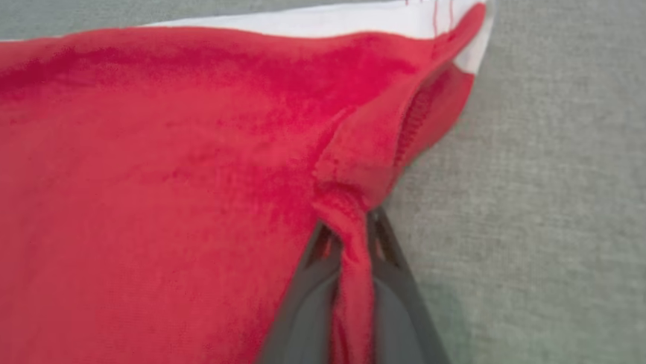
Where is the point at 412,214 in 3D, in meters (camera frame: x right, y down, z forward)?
(0.027, 0.010, 0.108)

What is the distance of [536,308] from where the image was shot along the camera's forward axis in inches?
3.53

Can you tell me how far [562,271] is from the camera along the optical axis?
9.2cm

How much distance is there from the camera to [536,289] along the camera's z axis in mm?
91

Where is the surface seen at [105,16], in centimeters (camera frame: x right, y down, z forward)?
(-10.9, -8.3, 19.1)

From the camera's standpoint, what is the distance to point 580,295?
89 millimetres

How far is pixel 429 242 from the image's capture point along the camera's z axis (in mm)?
103

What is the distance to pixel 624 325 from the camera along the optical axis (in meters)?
0.084

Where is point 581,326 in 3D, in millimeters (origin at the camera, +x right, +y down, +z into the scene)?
(66, 37, 86)

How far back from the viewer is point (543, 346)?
0.086m

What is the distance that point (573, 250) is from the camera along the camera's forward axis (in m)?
0.092

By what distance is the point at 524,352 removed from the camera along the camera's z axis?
0.086 metres
